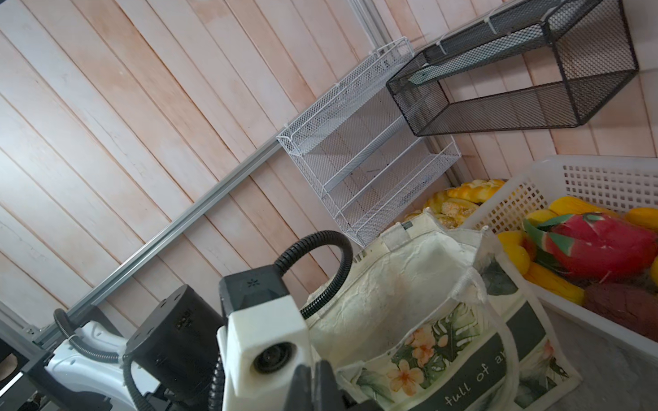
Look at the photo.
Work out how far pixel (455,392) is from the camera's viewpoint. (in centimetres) 36.6 cm
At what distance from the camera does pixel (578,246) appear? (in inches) 17.8 in
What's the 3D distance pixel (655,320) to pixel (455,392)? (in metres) 0.235 m
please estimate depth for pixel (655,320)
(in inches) 14.4 in
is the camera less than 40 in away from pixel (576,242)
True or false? true
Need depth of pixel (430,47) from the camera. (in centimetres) 62.1 cm
